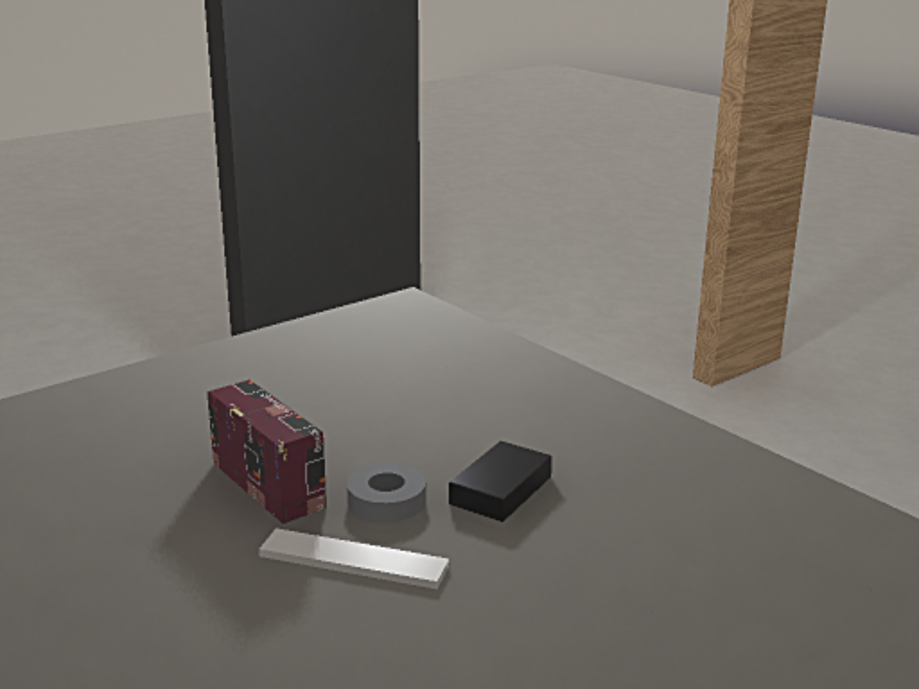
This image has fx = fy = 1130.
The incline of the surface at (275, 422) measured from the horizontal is 0 deg.
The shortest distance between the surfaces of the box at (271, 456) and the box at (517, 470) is 105 mm.
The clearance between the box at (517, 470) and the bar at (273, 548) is 78 mm.
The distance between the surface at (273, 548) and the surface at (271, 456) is 76 mm.
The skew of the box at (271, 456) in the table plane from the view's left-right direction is 52 deg.
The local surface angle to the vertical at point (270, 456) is 0 deg.
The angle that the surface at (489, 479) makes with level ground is 0 deg.
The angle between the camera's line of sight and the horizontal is 23 deg.
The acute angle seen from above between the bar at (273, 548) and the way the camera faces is 74 deg.
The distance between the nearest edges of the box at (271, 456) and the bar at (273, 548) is 17 mm.
